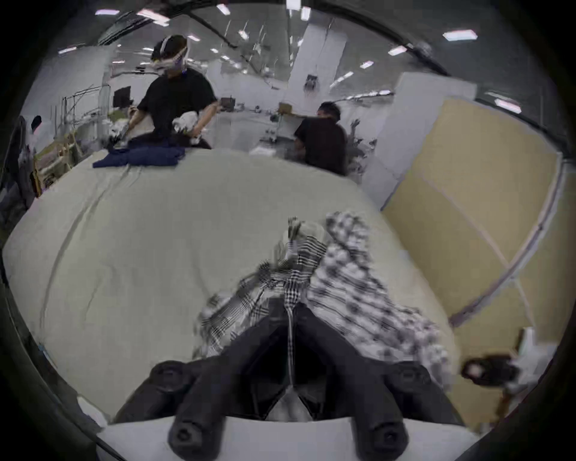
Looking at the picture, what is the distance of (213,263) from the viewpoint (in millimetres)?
336

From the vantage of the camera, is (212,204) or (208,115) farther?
(208,115)

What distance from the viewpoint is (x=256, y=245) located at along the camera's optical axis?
40.8 cm

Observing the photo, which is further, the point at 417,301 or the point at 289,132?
the point at 289,132

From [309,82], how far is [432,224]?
12.962 feet

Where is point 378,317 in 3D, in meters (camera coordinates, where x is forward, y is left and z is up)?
(0.291, -0.187, -0.179)

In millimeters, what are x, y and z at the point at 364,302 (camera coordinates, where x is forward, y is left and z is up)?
(321, -164, -154)

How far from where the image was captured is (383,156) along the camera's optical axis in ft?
5.298

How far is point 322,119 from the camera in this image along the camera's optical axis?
1.194 meters

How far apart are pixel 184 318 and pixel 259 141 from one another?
3.887 m

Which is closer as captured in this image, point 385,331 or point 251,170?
point 385,331

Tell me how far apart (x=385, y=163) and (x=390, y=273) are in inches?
64.18

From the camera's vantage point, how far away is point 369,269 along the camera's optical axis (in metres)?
0.401

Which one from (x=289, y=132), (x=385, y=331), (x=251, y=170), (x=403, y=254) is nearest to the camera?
(x=385, y=331)

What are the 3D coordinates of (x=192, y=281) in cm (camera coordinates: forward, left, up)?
(28.8, 18.6, -9.9)

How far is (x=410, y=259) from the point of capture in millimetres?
566

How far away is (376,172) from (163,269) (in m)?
2.089

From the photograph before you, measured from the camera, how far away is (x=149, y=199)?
0.427 m

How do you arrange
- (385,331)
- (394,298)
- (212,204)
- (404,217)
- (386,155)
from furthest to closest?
(386,155), (404,217), (212,204), (394,298), (385,331)

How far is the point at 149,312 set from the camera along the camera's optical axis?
8.27 inches

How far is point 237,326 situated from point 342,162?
55.51 inches

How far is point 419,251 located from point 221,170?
117.9cm

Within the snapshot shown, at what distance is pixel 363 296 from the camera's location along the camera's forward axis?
33.6 cm
